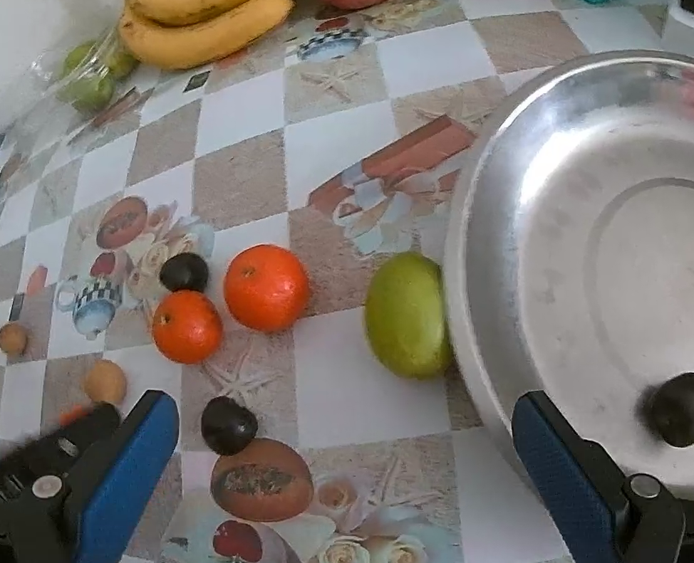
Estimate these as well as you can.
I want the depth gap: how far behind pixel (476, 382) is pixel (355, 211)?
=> 7.9cm
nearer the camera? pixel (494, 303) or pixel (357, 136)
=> pixel (494, 303)
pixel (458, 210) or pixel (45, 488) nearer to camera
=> pixel (45, 488)
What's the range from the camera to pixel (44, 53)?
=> 39.4cm
